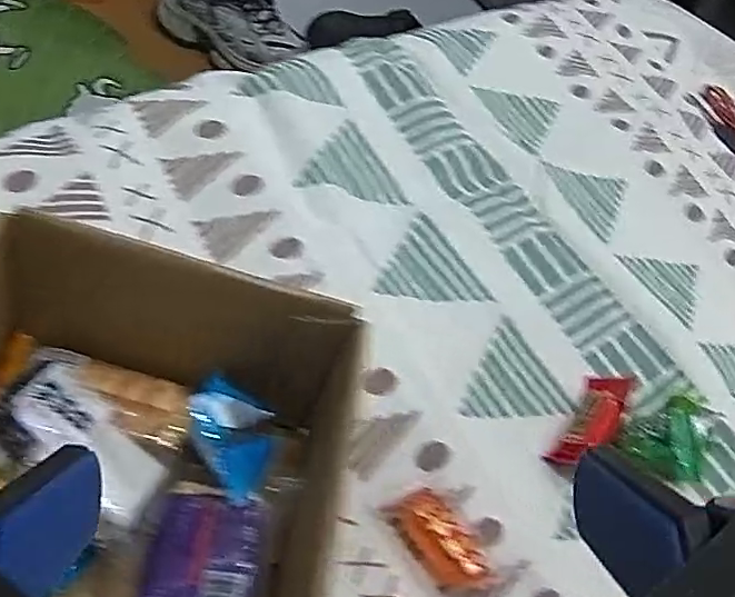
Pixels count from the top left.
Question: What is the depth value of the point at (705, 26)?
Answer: about 0.761 meters

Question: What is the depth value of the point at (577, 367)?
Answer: about 0.471 meters

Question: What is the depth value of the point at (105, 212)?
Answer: about 0.418 meters

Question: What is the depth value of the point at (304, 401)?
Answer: about 0.359 meters

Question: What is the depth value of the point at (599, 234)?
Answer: about 0.544 meters

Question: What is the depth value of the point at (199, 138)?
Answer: about 0.468 meters

